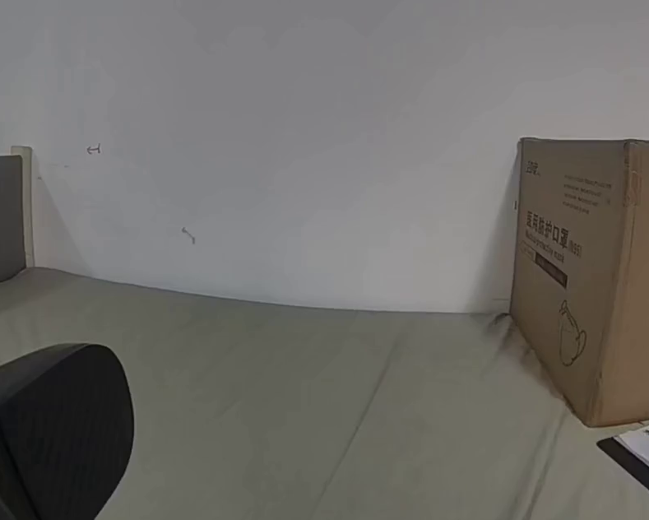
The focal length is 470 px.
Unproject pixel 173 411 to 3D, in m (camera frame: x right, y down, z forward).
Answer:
(-0.257, 0.268, 0.771)

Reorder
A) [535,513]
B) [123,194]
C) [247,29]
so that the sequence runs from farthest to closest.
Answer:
1. [123,194]
2. [247,29]
3. [535,513]

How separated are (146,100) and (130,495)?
3.536ft

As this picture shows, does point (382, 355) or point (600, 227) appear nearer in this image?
point (600, 227)

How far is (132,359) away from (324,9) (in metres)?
0.997

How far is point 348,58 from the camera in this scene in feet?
3.849

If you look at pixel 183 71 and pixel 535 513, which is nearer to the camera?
pixel 535 513

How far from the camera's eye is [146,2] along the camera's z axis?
1.197 m

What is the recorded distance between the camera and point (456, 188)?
1.227m

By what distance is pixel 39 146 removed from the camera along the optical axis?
1.348 meters

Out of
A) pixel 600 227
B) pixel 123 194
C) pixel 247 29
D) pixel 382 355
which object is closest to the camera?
pixel 600 227

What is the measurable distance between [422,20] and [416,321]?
2.673 ft

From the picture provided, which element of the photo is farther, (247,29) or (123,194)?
(123,194)

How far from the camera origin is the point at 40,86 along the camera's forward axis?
1.301m

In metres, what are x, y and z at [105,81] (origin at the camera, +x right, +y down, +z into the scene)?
(-0.686, -0.499, 1.270)

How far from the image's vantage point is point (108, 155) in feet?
4.342

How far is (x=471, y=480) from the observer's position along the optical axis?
0.618m

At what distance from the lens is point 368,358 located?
40.14 inches

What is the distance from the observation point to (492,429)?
0.741m

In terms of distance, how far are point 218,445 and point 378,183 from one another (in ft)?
2.639

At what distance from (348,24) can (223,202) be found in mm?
610

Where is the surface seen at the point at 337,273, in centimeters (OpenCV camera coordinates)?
(3.6, 3.9, 132.1)

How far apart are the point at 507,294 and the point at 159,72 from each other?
1.193 meters
